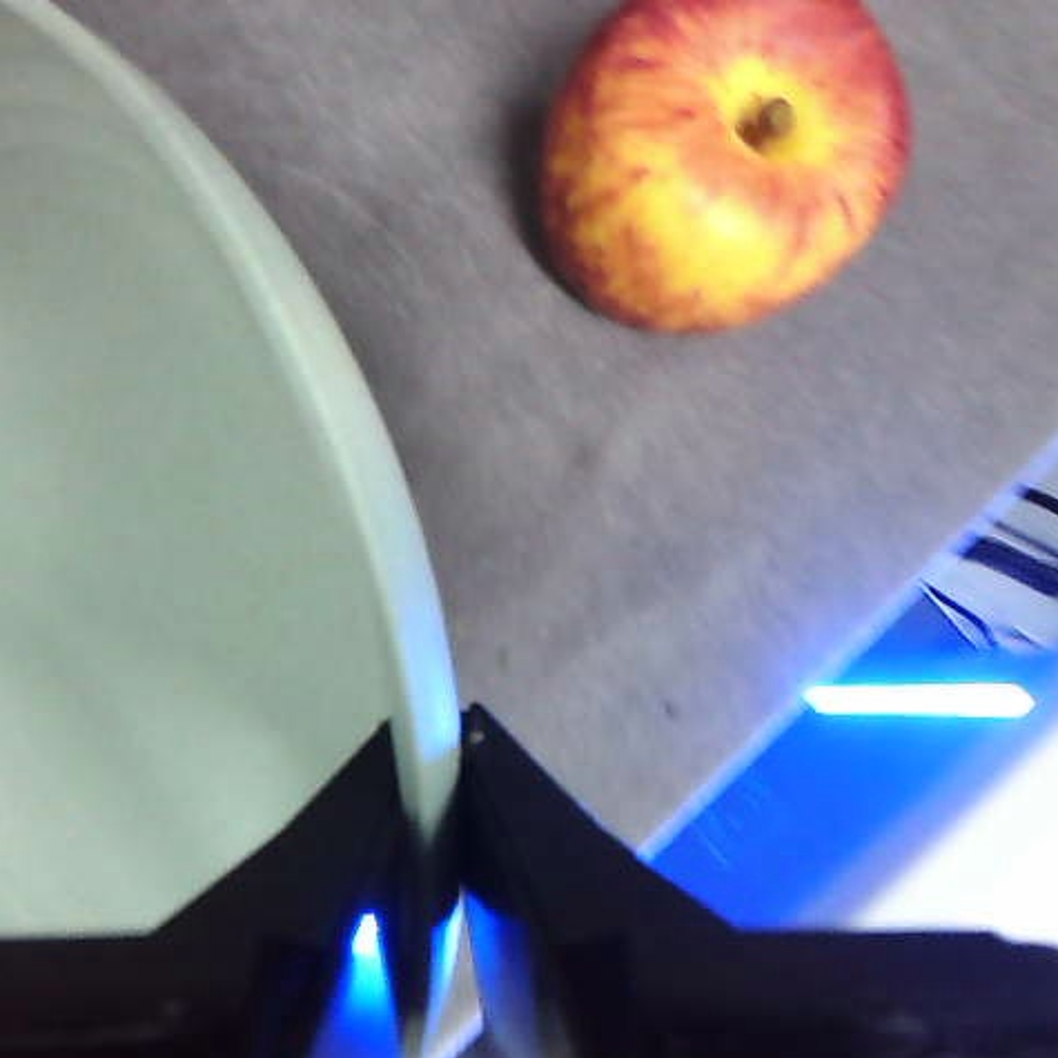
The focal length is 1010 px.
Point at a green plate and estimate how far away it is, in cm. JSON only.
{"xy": [94, 591], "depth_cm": 17.7}
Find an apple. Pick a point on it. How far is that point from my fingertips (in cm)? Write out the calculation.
Where the fingertips would meet: at (439, 740), depth ≈ 13.3 cm
Apple: at (727, 150), depth ≈ 20.2 cm
Ahead = object depth - fingertip depth = 20.2 - 13.3 = 6.9 cm
Right of the fingertips ≈ 5.7 cm
Down from the fingertips ≈ -10.4 cm
Total distance = sqrt(ahead^2 + right^2 + down^2) = sqrt(6.9^2 + 5.7^2 + (-10.4)^2) = 13.7 cm
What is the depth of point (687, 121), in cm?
20.1
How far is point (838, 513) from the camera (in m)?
0.253
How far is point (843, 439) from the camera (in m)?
0.255
